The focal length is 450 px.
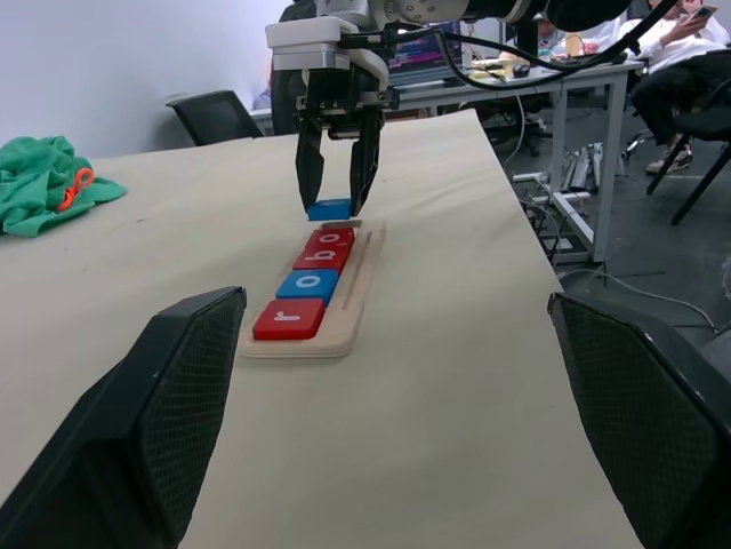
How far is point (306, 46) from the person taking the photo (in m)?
0.26

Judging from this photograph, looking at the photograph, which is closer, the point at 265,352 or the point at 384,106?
the point at 265,352

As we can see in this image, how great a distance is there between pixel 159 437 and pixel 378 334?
0.532 feet

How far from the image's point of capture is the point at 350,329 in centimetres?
21.4

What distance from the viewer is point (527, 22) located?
352 millimetres

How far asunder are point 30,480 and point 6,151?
64.6 centimetres

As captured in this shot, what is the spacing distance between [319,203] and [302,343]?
0.16m

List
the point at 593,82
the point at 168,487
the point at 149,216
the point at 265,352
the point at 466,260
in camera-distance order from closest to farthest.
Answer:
the point at 168,487 → the point at 265,352 → the point at 466,260 → the point at 149,216 → the point at 593,82

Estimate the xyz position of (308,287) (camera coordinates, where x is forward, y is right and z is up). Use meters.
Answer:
(0.248, -0.031, -0.006)

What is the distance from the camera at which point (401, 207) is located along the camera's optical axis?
0.37 meters

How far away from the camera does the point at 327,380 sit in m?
0.19

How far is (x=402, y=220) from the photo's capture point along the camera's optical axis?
1.131 feet

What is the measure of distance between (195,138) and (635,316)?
114.1cm

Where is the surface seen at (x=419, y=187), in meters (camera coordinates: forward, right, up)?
(0.421, 0.051, 0.084)

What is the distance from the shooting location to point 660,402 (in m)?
0.07

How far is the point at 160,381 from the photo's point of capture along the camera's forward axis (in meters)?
0.06

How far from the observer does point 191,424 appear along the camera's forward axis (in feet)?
0.23

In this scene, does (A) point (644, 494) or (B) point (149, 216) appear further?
(B) point (149, 216)

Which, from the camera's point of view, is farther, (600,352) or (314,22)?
(314,22)

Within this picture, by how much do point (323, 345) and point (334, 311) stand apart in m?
0.03

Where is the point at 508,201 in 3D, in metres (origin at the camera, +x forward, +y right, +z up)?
(0.359, 0.114, 0.060)

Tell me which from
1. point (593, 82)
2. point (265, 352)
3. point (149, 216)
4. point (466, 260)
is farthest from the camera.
point (593, 82)

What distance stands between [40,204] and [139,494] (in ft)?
1.79
